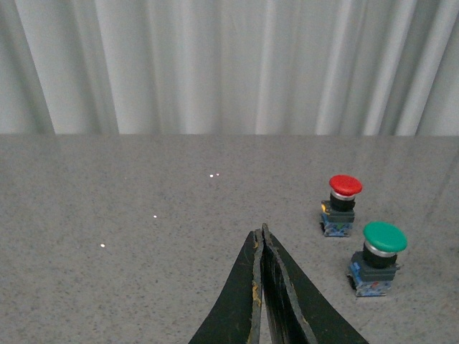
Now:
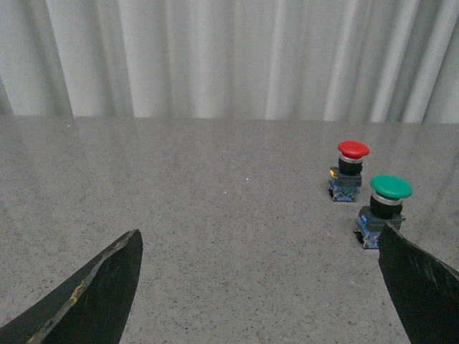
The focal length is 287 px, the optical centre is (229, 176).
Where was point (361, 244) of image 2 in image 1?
[354, 291]
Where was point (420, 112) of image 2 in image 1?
[413, 124]
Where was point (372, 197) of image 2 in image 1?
[365, 246]
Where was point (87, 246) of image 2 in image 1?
[62, 301]
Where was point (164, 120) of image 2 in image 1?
[151, 137]
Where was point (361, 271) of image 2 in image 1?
[354, 325]
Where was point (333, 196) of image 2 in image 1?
[324, 230]
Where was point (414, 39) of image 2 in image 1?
[407, 51]
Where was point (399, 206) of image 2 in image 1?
[394, 256]
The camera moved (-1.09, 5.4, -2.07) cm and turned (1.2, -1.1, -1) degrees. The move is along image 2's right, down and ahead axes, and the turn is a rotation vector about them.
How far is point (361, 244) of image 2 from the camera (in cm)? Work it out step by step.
Same point in image 1: (354, 291)
Lens distortion: small
With the camera's turn undone = (354, 291) rotated by (-1.2, 1.1, 1) degrees = (360, 301)
Disparity in y = 301 - 244 = 57 px
Pixels from centre = 301 - 176 = 125 px
Depth = (focal length * move down - pixels from centre * move ahead) / disparity = (287 * 5.4 - 125 * (-2.07)) / 57 = (1549.8 - (-258.75)) / 57 = 1808.55 / 57 = 31.7 cm
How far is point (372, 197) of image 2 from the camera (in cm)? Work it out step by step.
Same point in image 1: (365, 246)
Lens distortion: small
With the camera's turn undone = (365, 246) rotated by (-1.2, 1.1, 1) degrees = (371, 256)
Disparity in y = 256 - 197 = 59 px
Pixels from centre = 256 - 176 = 80 px
Depth = (focal length * move down - pixels from centre * move ahead) / disparity = (287 * 5.4 - 80 * (-2.07)) / 59 = (1549.8 - (-165.6)) / 59 = 1715.4 / 59 = 29.1 cm
